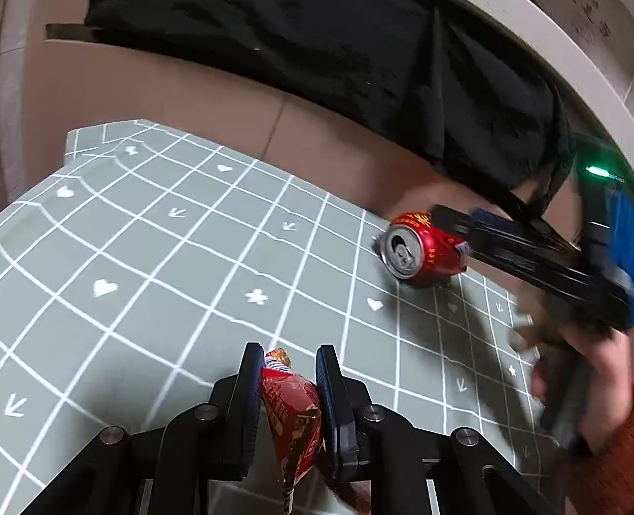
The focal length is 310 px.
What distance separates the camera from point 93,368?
125 millimetres

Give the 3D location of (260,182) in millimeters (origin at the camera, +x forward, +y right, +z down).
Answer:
(322, -59, -80)

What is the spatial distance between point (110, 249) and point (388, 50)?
0.301 metres

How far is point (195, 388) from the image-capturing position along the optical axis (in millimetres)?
146

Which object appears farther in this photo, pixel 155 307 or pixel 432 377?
pixel 432 377

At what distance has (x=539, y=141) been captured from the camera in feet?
0.894

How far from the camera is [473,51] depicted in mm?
239

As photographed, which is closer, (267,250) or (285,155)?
(267,250)

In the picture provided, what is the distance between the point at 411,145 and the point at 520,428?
31.4 cm

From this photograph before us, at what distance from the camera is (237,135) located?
1.137ft

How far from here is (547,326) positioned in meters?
0.179

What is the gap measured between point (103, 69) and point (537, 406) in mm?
690

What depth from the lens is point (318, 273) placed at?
25.8 cm

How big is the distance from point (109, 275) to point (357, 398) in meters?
0.170

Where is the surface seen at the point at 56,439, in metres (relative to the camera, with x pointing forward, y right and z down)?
(0.088, -0.121, 0.085)

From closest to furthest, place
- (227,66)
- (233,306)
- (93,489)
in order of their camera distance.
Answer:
1. (93,489)
2. (233,306)
3. (227,66)

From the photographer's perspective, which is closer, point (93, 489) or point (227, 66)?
point (93, 489)

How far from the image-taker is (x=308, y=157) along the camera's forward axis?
353mm

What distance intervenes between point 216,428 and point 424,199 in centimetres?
34.9

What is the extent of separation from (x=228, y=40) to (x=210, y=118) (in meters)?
0.104

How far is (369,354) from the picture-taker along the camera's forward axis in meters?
0.217

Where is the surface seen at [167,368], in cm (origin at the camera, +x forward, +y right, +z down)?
(14.6, -8.0, 6.0)

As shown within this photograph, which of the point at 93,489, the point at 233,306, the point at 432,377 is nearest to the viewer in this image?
the point at 93,489
